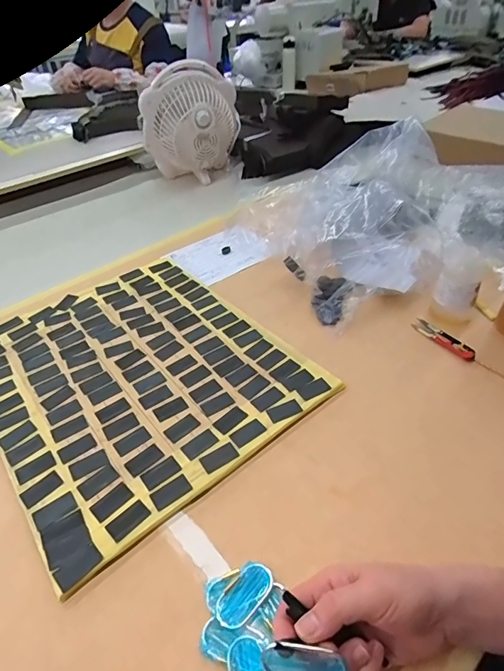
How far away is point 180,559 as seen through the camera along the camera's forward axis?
1.332 ft

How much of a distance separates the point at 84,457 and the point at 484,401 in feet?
1.629

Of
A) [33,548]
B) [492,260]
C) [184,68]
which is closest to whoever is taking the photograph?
[33,548]

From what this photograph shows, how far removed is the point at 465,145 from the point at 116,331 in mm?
998

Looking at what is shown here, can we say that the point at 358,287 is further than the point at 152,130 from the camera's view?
No

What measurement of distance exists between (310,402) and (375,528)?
16.8cm

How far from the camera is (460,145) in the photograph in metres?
1.087

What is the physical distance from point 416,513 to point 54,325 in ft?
1.934

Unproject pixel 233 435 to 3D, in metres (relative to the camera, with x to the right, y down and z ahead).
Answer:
(-0.023, 0.122, 0.505)

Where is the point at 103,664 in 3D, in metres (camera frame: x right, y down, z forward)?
(-0.124, 0.275, 0.346)

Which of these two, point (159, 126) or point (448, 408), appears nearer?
point (448, 408)

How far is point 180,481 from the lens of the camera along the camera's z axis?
0.459 m

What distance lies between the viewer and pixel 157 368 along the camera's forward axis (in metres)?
0.598

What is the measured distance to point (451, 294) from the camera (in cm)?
62.1

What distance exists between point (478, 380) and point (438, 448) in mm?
130

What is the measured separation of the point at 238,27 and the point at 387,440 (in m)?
2.484

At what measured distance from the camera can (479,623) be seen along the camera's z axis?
12.38 inches

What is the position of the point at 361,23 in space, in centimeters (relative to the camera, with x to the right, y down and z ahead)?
(58.8, -167.7, 222.5)

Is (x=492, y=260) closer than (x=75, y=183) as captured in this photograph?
Yes

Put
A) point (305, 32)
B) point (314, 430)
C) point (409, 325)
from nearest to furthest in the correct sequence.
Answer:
point (314, 430) → point (409, 325) → point (305, 32)

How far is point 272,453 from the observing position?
1.610 feet

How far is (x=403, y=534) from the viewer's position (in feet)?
1.371

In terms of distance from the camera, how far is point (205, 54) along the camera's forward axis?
2311mm
